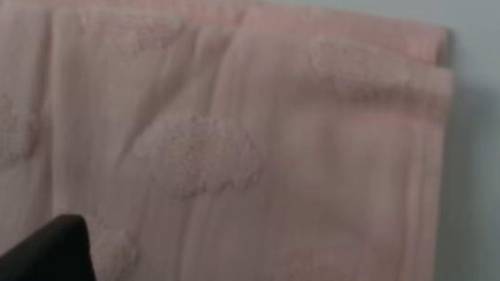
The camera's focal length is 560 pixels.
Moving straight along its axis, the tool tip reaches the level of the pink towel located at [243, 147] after 0.08 m.
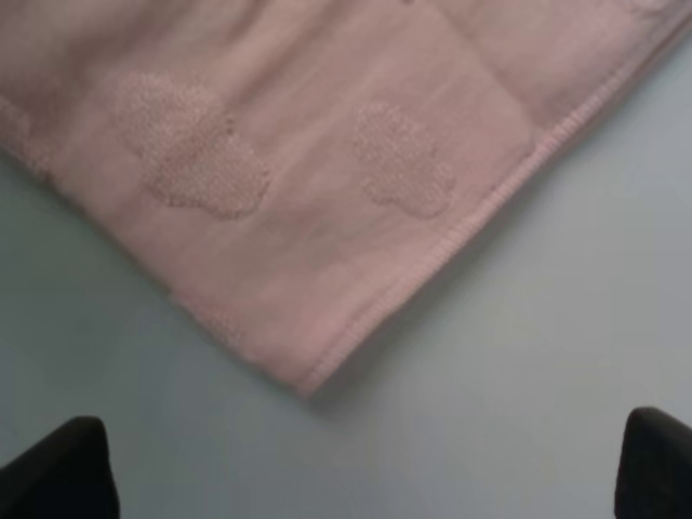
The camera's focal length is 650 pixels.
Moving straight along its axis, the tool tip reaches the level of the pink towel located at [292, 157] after 0.09 m.
